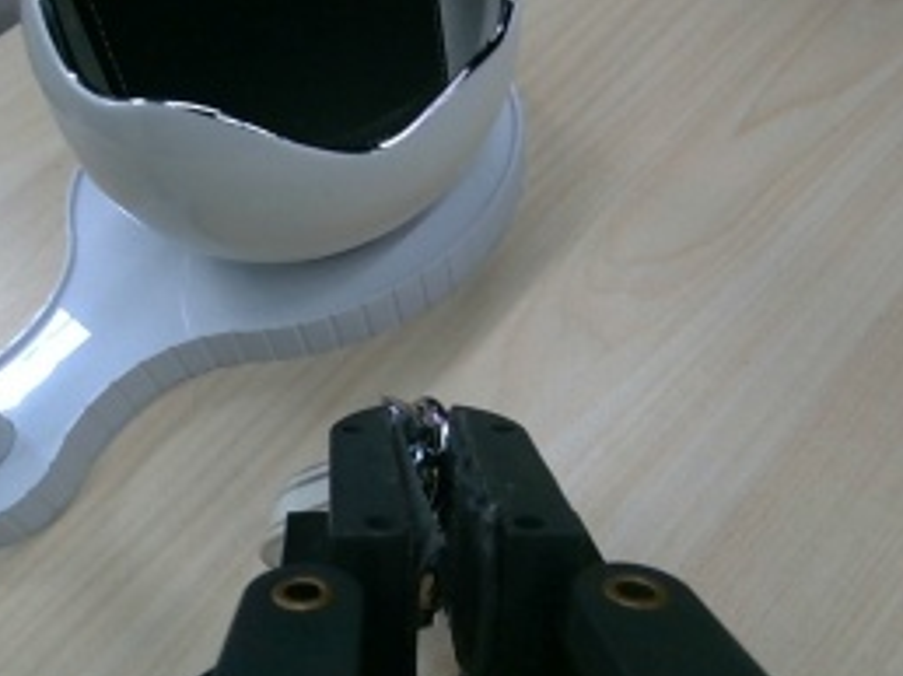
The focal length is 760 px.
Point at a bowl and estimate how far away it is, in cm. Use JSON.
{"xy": [208, 82], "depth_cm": 20.2}
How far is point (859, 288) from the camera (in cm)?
20.9
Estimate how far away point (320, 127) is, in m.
0.22
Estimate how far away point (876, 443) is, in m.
0.19
